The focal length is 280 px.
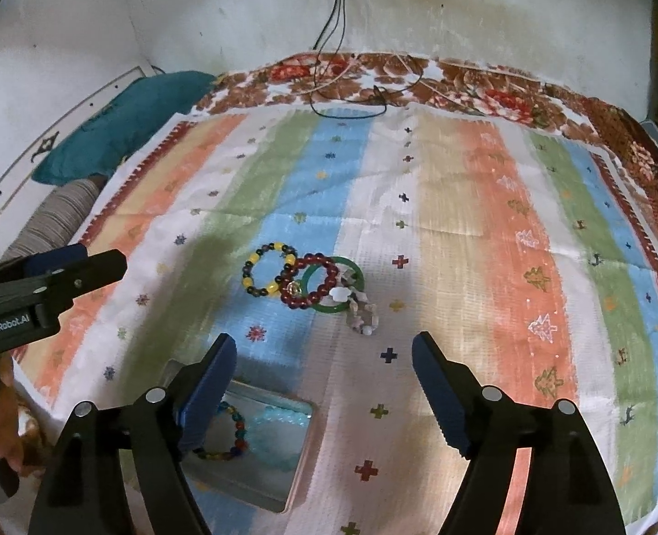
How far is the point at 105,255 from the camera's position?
121mm

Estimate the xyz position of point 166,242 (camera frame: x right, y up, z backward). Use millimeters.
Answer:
(-263, 41, -403)

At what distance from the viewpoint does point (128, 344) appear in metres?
0.29

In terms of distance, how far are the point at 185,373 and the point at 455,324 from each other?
0.876ft

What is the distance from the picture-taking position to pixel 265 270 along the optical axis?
35.0 centimetres

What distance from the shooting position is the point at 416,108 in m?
0.58

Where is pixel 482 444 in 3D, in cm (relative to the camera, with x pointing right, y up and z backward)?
(4.1, -4.7, -5.6)

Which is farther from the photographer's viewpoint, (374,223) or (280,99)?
(280,99)

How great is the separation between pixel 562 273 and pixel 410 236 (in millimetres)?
230

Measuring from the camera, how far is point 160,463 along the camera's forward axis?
0.155 ft

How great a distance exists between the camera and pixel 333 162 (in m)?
0.48

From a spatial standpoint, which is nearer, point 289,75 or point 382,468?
point 382,468

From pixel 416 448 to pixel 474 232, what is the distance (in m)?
0.28

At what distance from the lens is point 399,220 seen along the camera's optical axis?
369 millimetres

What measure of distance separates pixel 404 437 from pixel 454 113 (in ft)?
2.25

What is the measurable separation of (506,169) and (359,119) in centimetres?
33.4

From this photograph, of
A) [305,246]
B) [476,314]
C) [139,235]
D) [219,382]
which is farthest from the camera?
[139,235]

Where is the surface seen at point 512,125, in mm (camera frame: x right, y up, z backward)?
(455, 353, -526)

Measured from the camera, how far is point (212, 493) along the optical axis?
184 mm

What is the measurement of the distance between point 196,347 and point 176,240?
7.79 inches

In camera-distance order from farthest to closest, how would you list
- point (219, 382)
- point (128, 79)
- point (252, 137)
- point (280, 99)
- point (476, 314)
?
point (128, 79), point (280, 99), point (252, 137), point (476, 314), point (219, 382)

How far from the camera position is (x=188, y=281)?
349 mm

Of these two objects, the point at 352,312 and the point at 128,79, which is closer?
the point at 352,312
